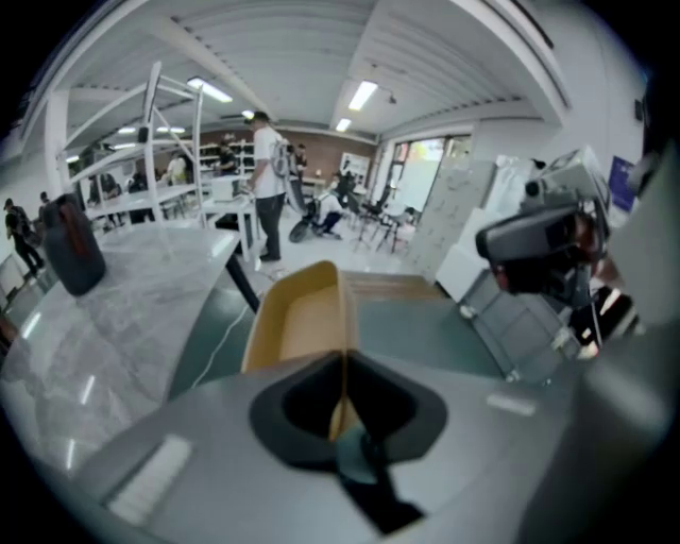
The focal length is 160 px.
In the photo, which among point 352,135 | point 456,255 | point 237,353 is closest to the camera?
point 237,353

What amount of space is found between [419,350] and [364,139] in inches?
243.01

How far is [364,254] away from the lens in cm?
268.0

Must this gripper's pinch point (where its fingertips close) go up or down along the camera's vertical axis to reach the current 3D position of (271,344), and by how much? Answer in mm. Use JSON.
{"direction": "down", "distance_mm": 25}

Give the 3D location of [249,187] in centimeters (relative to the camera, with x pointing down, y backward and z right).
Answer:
(-85.2, -135.3, -92.0)

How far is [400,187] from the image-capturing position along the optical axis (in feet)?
10.851

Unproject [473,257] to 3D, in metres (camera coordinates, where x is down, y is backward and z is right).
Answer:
(-0.160, -1.388, 1.367)

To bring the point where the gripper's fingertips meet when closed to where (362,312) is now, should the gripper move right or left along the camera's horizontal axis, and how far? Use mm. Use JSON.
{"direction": "right", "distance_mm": 154}

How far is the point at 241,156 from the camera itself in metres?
4.207

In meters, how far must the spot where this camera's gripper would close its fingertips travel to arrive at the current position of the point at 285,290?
0.109

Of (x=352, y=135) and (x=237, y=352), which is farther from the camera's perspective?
(x=352, y=135)

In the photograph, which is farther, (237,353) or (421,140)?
(421,140)

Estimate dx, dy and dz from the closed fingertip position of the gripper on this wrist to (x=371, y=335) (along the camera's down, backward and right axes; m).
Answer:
(0.374, -0.936, 0.195)

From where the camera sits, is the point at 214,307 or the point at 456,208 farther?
the point at 456,208

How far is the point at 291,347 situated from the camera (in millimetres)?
161

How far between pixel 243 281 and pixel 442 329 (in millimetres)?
1448

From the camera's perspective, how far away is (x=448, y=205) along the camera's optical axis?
1.775 m

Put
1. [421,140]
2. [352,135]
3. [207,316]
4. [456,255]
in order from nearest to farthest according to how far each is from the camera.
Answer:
[207,316] < [456,255] < [421,140] < [352,135]

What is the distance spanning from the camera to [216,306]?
95.6 cm

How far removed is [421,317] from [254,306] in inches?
49.87

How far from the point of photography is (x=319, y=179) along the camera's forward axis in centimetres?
517.4

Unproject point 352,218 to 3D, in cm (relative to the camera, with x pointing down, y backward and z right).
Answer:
(-154.1, -435.8, 29.4)

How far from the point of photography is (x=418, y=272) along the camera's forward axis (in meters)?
2.373

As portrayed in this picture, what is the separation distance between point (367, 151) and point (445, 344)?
6.067m

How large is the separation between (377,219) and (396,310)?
377.0cm

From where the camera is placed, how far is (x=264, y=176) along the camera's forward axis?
1321 mm

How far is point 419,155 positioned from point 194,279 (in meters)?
5.030
